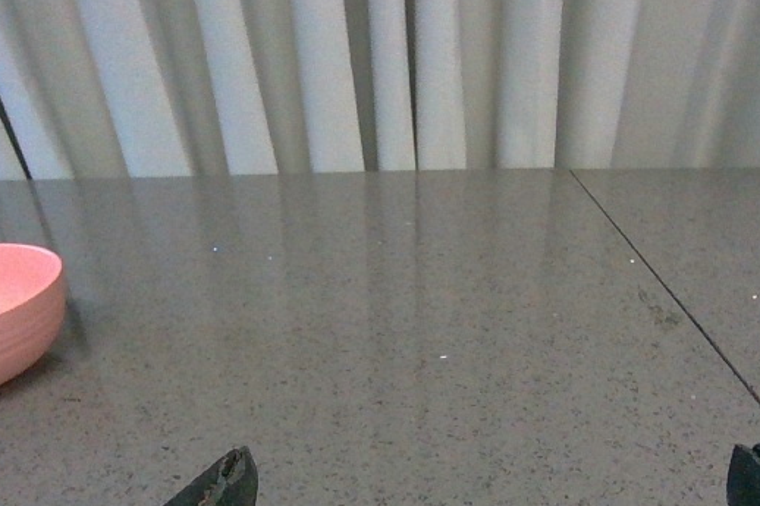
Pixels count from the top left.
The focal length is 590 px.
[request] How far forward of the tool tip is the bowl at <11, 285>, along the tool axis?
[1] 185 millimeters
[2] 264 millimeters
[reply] 2
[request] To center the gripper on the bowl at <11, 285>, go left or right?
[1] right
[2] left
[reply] 2
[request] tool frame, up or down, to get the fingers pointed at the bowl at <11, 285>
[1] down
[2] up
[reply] 1
